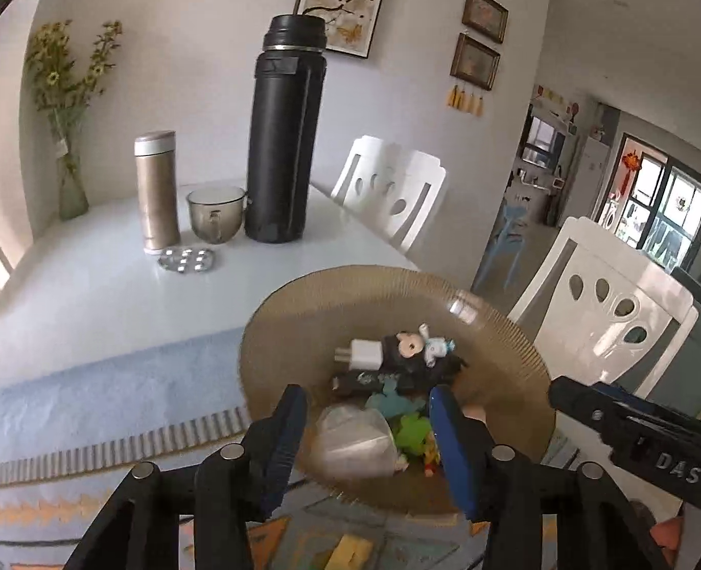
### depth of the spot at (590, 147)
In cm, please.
About 347.8 centimetres

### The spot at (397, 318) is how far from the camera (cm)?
About 34.0 centimetres

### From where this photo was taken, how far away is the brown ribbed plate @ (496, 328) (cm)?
About 29.9 centimetres

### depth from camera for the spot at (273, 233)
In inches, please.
About 20.0 inches

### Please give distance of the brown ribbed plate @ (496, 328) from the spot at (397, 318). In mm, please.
About 109 millimetres

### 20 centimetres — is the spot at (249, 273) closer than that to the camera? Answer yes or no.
No

